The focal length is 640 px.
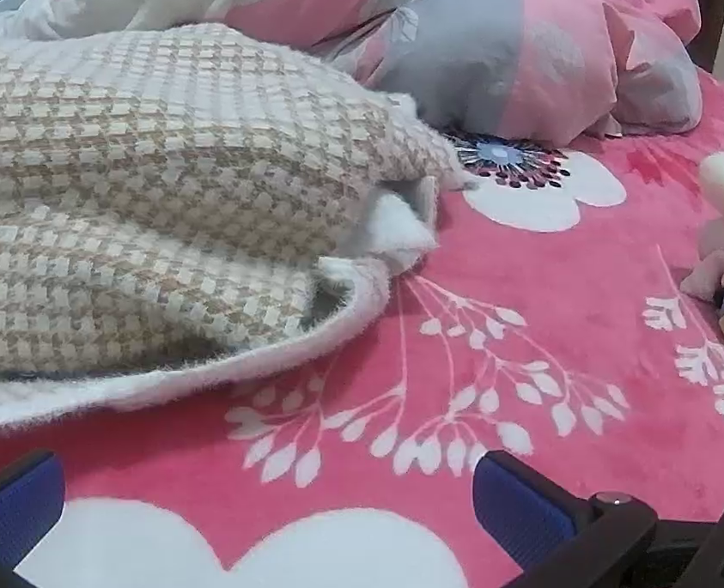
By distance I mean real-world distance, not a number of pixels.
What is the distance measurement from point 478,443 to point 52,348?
207mm

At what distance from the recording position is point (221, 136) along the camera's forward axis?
293 mm

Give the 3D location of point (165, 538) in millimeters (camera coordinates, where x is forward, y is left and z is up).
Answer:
(241, 79, -101)

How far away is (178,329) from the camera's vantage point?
0.28m

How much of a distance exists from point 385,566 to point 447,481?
5.6 centimetres

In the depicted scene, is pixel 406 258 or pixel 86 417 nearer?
pixel 86 417

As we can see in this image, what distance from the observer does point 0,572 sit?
0.207 feet

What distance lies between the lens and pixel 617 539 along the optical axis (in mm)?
82

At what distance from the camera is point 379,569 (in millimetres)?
244

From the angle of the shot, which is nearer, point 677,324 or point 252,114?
point 252,114

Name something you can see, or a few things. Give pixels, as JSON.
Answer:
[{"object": "bedspread", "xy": [514, 313]}]

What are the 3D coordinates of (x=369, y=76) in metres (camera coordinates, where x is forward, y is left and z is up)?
(0.575, -0.011, 0.202)

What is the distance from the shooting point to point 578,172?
610 mm

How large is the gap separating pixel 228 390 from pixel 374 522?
0.10 meters

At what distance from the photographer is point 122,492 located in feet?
0.84

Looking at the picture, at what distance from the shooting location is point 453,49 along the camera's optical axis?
0.58 metres

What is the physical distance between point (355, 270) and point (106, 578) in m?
0.19
